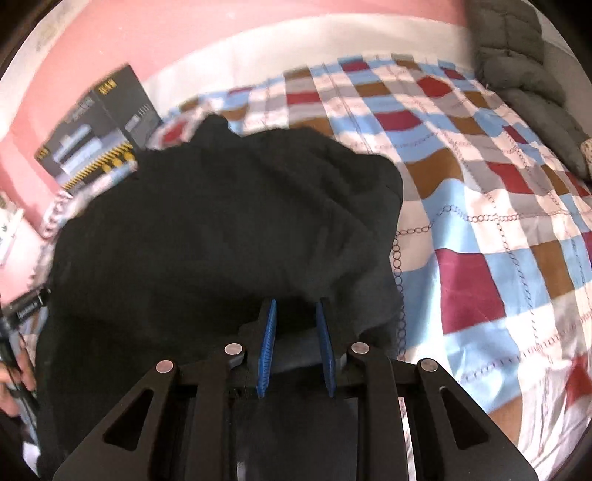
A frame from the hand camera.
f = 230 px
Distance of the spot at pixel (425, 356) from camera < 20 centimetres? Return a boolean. true
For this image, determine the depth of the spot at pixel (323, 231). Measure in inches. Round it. 6 inches
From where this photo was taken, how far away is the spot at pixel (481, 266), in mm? 158 millimetres
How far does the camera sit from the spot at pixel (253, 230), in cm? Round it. 16 centimetres
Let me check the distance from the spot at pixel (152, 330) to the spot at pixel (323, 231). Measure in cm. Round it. 14 centimetres
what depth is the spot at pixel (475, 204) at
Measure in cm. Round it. 19 centimetres
